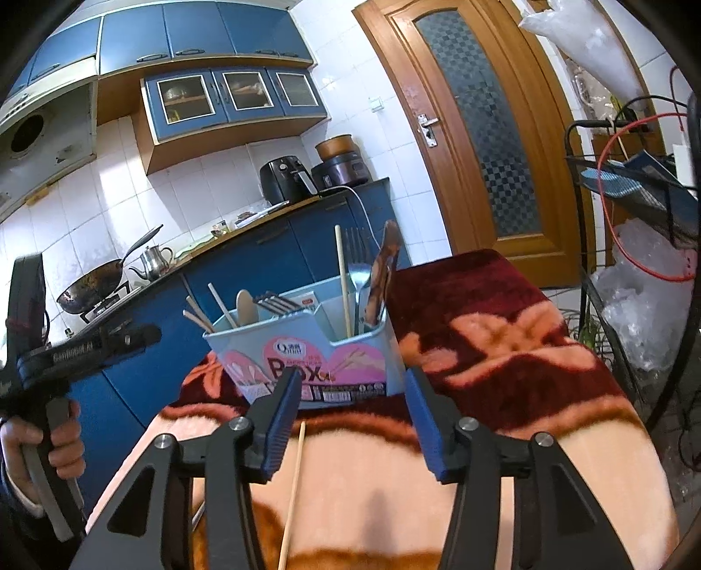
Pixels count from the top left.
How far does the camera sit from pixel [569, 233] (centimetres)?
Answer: The depth is 97.4 centimetres.
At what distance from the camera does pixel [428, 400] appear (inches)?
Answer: The camera is 3.5 inches from pixel [428, 400].
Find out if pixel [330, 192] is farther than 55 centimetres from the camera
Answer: yes
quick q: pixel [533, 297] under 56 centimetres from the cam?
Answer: yes
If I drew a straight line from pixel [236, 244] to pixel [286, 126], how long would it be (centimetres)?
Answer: Roughly 98.6 centimetres.
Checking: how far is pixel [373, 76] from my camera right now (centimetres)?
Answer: It's about 111.3 centimetres away.
